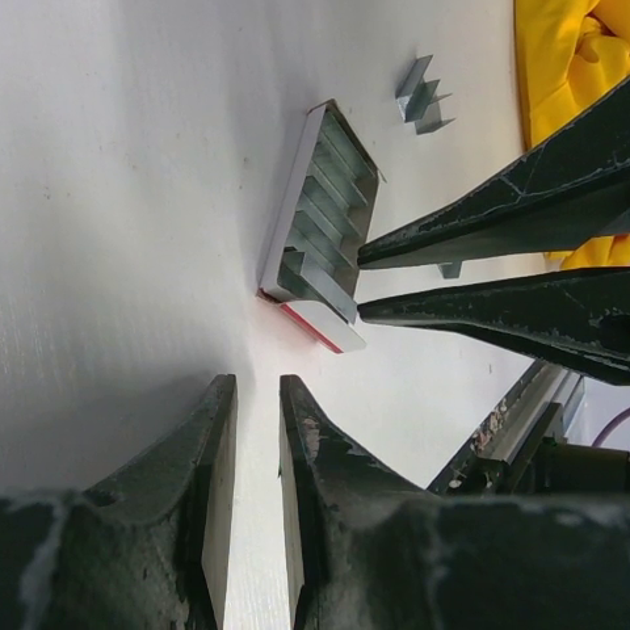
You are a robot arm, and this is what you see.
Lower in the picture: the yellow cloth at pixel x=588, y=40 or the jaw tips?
the jaw tips
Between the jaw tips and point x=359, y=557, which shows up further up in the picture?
the jaw tips
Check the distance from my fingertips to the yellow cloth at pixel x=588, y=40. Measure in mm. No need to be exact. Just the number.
413
